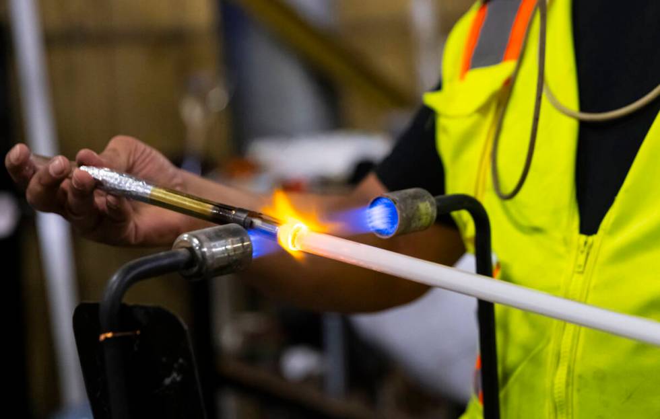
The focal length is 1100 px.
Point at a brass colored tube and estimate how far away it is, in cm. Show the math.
Location: (172, 198)
Opposite edges: (33, 158), (275, 229)
Size in the image = √((275 - 33)² + (229 - 158)²) = 252 px
True size ≈ 28.0 cm
Distance from the camera = focal length · true size / size in the image = 1100 · 28.0 / 252 = 122.2 cm
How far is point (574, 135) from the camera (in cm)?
139.4
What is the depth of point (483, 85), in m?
1.486
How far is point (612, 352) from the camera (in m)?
1.308
